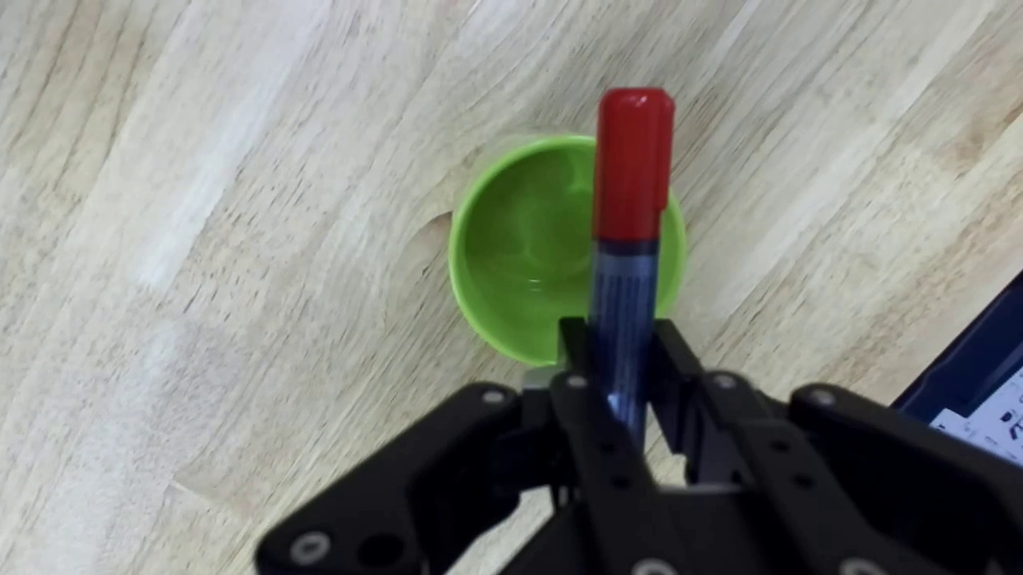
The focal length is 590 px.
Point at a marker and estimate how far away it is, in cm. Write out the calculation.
Position in the image: (635, 164)
Edge pixels: (594, 265), (657, 269)
Size in pixels = sqrt((657 - 594)**2 + (269 - 265)**2) = 63 px
Actual size ~ 1.6 cm
Depth = focal length * actual size / size in pixels = 590 * 1.6 / 63 = 15.0 cm
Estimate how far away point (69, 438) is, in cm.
32.1
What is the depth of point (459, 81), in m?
0.276
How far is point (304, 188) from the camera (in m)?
0.287
